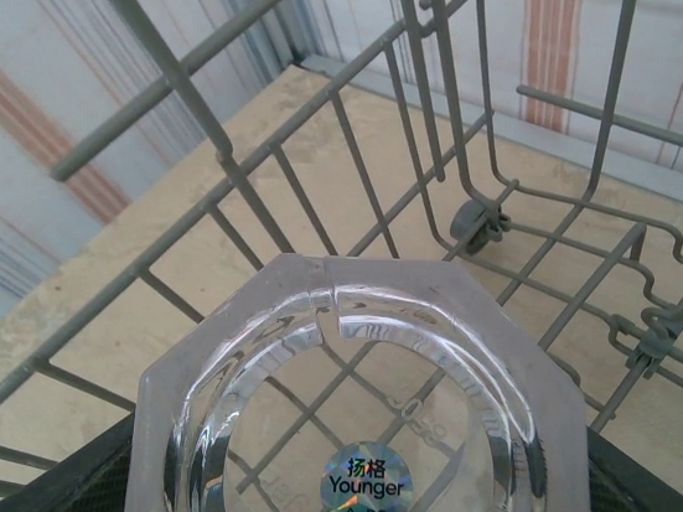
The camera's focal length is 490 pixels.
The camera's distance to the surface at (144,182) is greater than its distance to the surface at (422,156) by 13.4 cm.
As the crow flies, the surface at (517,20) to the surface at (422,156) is 11.1 cm.
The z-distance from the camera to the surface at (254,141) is 44.3 cm.
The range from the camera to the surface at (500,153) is 35.2 cm.
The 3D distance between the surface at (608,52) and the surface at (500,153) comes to 8.9 cm.
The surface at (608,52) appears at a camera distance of 30.1 cm.
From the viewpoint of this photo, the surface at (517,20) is 33.0 cm away.
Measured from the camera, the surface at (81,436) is 31.7 cm away.
